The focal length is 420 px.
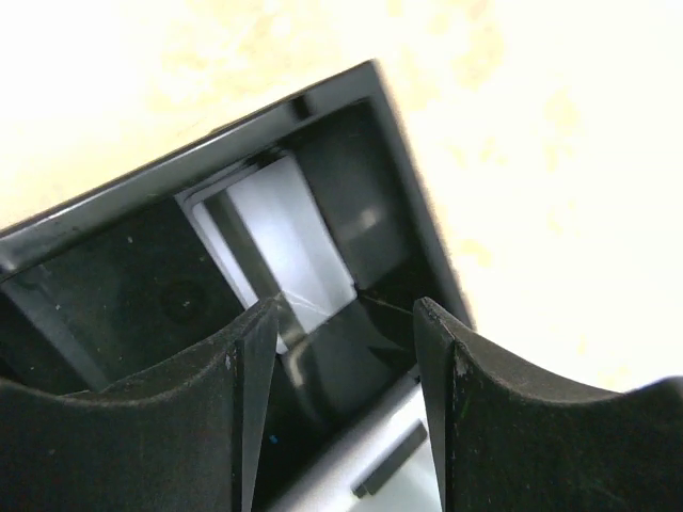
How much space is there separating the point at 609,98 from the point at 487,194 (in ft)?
0.562

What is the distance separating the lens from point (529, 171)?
12.23 inches

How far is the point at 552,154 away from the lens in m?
0.322

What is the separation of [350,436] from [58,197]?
144 mm

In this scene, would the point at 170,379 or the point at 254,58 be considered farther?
the point at 254,58

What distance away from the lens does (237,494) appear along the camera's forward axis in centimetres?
9.5

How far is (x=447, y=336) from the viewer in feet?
0.341

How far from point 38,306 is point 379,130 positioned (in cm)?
14.6

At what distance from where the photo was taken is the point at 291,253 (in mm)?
213

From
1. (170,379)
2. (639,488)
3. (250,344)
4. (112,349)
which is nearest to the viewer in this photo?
(639,488)

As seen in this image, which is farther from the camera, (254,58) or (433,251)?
(254,58)

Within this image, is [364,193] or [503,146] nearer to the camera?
[364,193]

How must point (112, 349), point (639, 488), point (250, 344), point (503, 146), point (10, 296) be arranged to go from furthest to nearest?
point (503, 146), point (112, 349), point (10, 296), point (250, 344), point (639, 488)

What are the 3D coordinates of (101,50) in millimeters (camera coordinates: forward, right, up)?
(161, -96, 82)

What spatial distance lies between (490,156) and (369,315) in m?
0.148

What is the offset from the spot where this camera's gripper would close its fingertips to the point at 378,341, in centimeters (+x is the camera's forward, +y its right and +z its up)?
(4.9, 1.5, -2.2)

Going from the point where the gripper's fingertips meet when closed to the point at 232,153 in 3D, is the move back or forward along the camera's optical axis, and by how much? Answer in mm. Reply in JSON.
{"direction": "back", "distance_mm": 33}

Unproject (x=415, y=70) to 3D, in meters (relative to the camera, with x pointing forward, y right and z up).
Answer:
(0.242, 0.039, 0.111)

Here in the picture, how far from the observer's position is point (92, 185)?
0.542 ft

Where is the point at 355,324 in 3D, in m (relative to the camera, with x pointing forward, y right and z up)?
(0.218, 0.004, -0.033)

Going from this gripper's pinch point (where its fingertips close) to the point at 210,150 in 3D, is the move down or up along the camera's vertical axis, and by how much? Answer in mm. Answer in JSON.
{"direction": "up", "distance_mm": 46}

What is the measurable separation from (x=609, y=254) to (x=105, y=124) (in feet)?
1.353

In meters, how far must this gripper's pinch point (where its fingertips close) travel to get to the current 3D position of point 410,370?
0.044

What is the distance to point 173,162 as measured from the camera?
0.108 m

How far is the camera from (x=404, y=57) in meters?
0.237

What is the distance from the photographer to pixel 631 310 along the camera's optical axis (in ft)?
1.400

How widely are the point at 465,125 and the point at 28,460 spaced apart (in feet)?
0.903
